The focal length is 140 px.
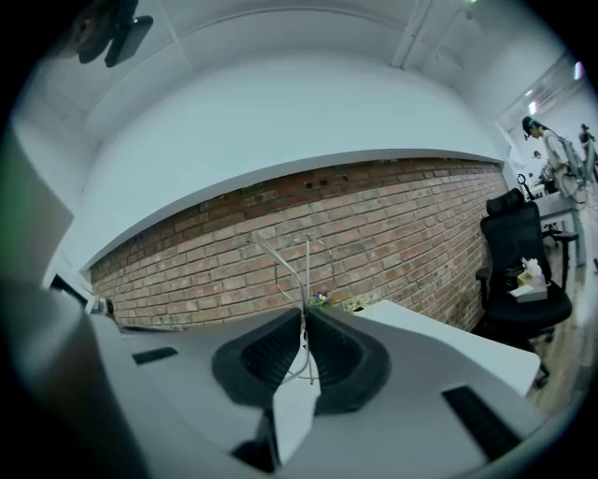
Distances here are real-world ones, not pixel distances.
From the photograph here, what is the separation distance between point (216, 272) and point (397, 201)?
38.70 inches

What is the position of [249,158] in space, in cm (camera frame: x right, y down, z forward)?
(-22.4, -33.1, 52.0)

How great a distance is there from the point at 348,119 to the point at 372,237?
614mm

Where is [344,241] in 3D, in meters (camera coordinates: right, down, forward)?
(0.187, 0.016, 0.624)

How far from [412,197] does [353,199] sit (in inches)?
15.15

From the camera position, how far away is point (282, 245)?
61.3 centimetres

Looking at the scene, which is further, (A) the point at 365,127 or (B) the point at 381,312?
(A) the point at 365,127

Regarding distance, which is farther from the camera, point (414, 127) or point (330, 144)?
point (414, 127)

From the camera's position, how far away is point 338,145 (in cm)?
54.6

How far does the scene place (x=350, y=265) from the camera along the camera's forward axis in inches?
23.94

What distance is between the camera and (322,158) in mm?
556

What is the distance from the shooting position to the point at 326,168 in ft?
2.233

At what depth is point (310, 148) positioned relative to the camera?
537 mm

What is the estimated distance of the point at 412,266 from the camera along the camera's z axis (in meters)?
0.616

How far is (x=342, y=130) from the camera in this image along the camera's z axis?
0.562m

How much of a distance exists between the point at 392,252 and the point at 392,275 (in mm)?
114

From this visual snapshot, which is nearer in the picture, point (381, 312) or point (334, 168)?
point (381, 312)
